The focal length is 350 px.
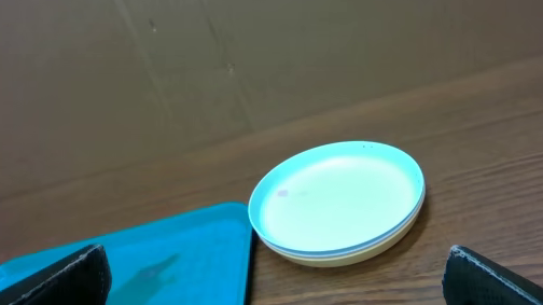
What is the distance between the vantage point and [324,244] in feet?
1.112

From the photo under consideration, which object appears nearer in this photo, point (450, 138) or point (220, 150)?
point (450, 138)

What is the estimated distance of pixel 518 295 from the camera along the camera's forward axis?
2.66 inches

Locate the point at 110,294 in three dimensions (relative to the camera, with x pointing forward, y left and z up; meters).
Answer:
(0.393, 0.178, -0.157)

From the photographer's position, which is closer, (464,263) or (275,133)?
(464,263)

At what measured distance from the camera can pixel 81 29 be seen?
0.604m

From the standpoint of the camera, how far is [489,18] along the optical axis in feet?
1.662

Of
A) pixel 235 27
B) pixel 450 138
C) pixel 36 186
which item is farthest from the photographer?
pixel 36 186

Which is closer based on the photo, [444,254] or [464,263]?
[464,263]

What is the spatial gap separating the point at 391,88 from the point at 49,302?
1.907 feet

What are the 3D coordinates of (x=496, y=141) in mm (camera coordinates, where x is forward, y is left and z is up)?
(388, -253, 12)

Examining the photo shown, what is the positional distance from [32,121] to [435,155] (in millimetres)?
748

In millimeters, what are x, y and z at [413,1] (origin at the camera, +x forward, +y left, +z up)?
(511, -213, 227)

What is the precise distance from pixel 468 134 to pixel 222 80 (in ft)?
1.292

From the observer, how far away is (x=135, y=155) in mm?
717

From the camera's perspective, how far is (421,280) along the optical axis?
0.920 ft

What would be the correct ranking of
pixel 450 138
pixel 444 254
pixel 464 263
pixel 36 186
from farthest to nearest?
pixel 36 186 > pixel 450 138 > pixel 444 254 > pixel 464 263

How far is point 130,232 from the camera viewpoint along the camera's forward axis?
0.471m

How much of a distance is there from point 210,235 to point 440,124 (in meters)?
0.326

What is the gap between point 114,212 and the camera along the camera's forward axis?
22.16 inches

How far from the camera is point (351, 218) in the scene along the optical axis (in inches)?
14.00

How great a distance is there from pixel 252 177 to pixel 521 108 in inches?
14.14

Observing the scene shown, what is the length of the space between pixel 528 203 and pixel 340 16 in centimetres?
36.5
